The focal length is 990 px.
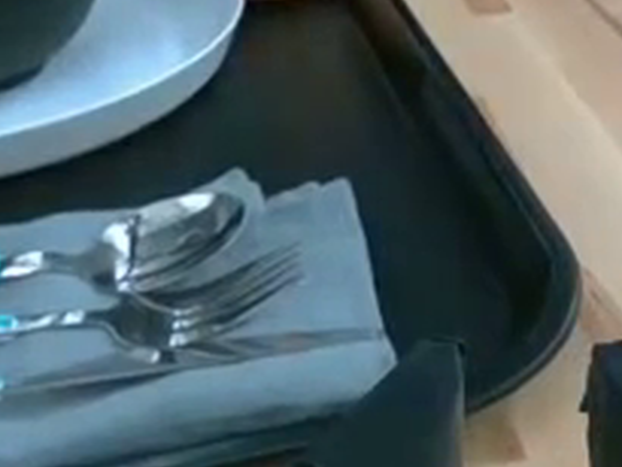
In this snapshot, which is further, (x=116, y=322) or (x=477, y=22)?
(x=477, y=22)

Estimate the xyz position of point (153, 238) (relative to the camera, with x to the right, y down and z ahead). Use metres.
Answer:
(-0.054, 0.002, 0.359)

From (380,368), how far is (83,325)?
0.10m

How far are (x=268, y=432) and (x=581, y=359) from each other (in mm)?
105

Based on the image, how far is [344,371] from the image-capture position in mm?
290

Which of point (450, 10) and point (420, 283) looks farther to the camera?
point (450, 10)

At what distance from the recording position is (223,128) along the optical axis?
1.518 feet

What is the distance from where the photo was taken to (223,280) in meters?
0.34

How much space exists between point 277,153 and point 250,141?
0.061 feet

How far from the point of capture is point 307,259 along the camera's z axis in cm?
33.8

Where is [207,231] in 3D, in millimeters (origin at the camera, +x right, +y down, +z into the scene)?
(-35, 0, 355)

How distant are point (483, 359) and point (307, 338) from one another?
5.9 cm

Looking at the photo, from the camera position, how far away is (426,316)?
0.34 metres

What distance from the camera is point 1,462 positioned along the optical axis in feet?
0.94

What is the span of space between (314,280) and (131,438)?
0.08m

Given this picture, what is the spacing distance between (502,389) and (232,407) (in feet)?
0.25

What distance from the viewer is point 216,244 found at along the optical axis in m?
0.35

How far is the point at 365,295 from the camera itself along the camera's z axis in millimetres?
318

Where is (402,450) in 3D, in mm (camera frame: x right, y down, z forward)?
(7, 17, 78)

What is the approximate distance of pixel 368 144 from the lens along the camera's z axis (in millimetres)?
441
